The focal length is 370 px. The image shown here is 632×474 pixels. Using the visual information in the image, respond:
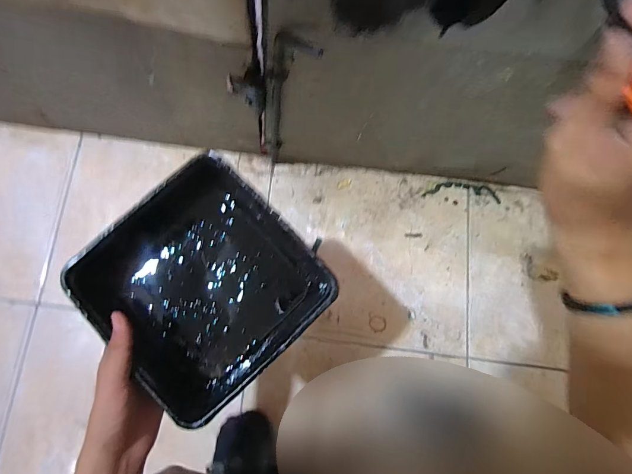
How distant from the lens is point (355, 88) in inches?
20.35

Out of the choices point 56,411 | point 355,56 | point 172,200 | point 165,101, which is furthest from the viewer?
point 56,411

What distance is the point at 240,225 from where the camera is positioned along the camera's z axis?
42.1 centimetres

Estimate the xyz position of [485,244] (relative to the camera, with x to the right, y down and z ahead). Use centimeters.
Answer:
(33.1, 1.3, 78.5)

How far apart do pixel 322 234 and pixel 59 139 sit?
0.583m

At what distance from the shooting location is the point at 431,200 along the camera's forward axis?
783 millimetres

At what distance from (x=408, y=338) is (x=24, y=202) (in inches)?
31.66

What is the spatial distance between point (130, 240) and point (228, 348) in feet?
0.513

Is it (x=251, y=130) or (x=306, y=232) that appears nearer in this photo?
(x=251, y=130)

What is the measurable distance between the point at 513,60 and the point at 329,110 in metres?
0.248

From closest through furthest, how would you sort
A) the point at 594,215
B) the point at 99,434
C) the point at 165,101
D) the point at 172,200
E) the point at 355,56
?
the point at 594,215 < the point at 99,434 < the point at 172,200 < the point at 355,56 < the point at 165,101

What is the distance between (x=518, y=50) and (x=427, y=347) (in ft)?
1.654

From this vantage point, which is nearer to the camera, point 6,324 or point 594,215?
point 594,215

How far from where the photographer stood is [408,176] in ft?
2.592

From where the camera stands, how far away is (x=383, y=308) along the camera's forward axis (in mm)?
723

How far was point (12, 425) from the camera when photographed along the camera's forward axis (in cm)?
59.2

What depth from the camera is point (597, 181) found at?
0.252 metres

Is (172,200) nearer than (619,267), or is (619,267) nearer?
(619,267)

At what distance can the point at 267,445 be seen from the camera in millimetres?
611

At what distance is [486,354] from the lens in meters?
0.732

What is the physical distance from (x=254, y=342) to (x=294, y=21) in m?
0.351

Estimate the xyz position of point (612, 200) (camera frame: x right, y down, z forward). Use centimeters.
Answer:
(18.2, -2.3, 25.5)

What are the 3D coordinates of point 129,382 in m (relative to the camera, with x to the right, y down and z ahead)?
(-0.170, 0.132, 0.321)
